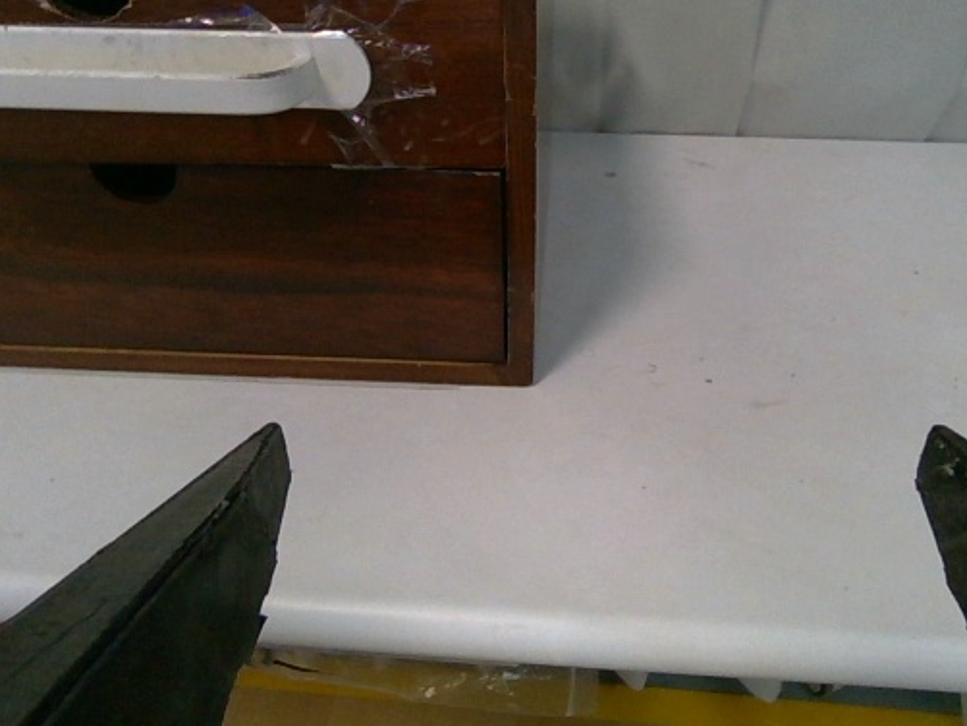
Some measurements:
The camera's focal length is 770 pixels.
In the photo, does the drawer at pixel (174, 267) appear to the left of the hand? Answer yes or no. yes
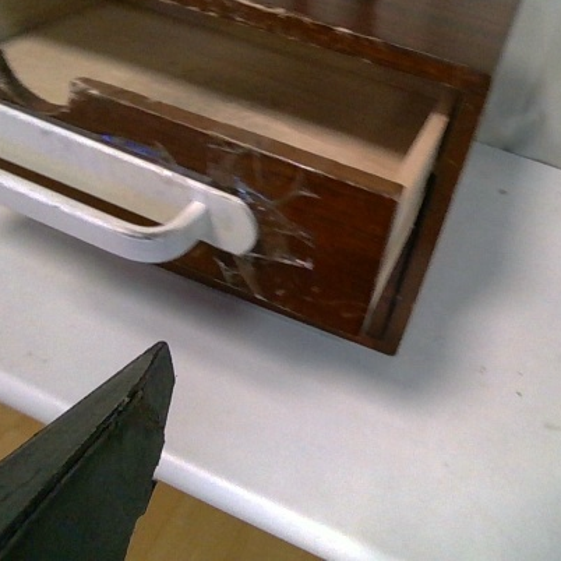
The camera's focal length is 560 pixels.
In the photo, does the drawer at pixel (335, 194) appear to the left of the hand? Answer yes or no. yes
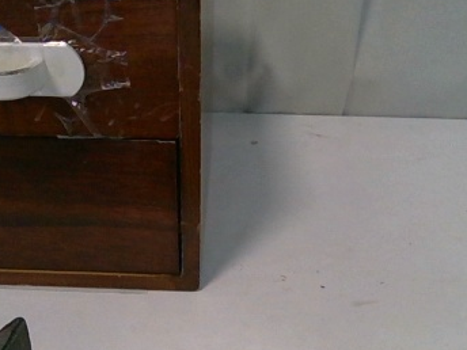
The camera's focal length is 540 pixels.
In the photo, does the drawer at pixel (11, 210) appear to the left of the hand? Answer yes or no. yes
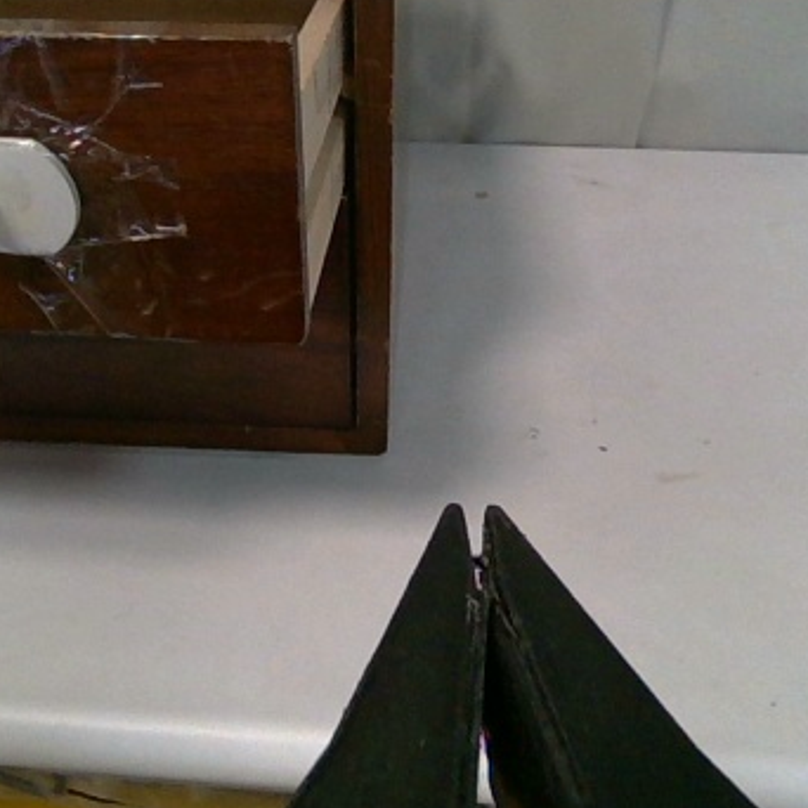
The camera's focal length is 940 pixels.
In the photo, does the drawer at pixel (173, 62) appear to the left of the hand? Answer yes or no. yes
